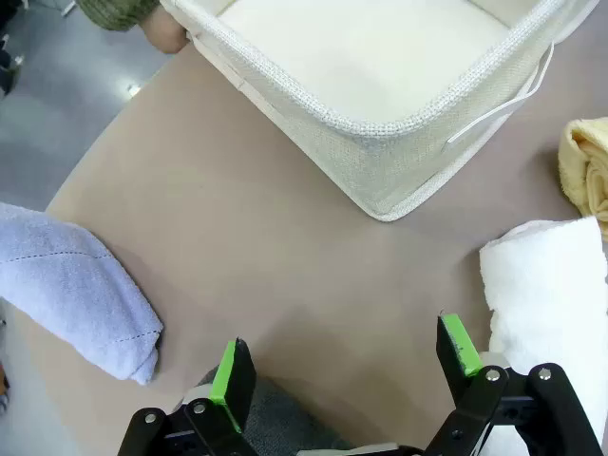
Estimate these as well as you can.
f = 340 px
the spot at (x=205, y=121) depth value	28.9 centimetres
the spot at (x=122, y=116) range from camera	31.7 centimetres
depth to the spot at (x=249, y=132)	27.7 centimetres
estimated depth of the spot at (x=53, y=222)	24.7 centimetres
